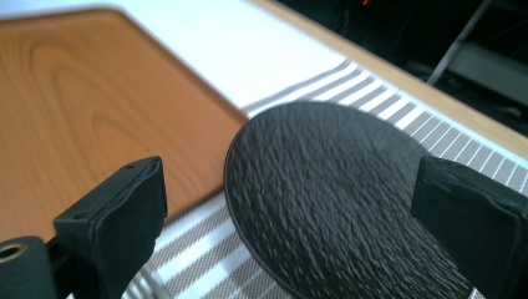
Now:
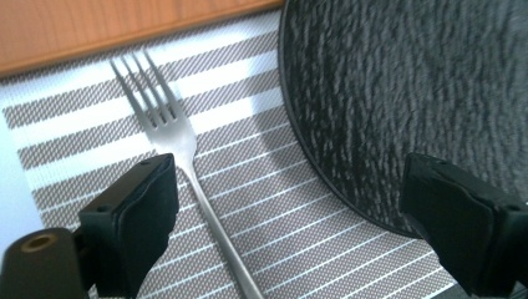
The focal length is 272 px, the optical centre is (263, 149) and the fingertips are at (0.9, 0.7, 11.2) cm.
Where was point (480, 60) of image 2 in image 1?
[373, 171]
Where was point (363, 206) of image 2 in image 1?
out of view
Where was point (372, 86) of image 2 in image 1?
[311, 214]
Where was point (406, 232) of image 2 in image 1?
out of view
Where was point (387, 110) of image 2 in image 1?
[332, 227]
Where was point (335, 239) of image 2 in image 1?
out of view
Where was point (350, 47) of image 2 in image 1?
[282, 195]
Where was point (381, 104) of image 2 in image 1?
[325, 224]
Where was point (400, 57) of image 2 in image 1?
[320, 189]
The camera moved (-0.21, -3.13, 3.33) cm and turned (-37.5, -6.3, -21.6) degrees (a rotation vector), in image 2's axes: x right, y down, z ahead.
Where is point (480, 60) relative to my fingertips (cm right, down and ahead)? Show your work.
Match in image 1: (373, 171)
Lens distortion: small
Corrected for the turn = (373, 171) rotated by (37.5, 6.3, 21.6) degrees = (445, 33)
Shift in x = 445 − 480 = -35 px
Pixels from centre = 445 − 263 = 182 px
Depth = (focal length × move right − pixels from centre × move ahead) ÷ shift = (272 × (-0.21) − 182 × 3.33) ÷ (-35) = (-57.12 − 606.06) ÷ (-35) = -663.18 ÷ (-35) = 18.9 cm
Right of the camera ≈ 15.2 cm
Down from the camera ≈ -6.3 cm
From the fingertips = (right, down, depth) − fingertips = (15.2, -6.3, 18.9) − (0.9, 0.7, 11.2) = (14.3, -7.0, 7.7) cm
Would closing now pinch that exact spot? no
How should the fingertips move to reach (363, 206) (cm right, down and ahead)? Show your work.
Match in image 1: out of view, so can't triangulate
Estimated depth ≈ 15.0 cm
Right of the camera = (x − centre x) × depth ÷ focal length = (363 − 263) × 15.0 ÷ 272 = 5.5 cm
Down from the camera = (y − centre y) × depth ÷ focal length = (206 − 149) × 15.0 ÷ 272 = 3.1 cm
From the fingertips = (right, down, depth) − fingertips = (5.5, 3.1, 15.0) − (0.9, 0.7, 11.2) = (4.6, 2.4, 3.8) cm
Would closing now pinch that exact spot? no
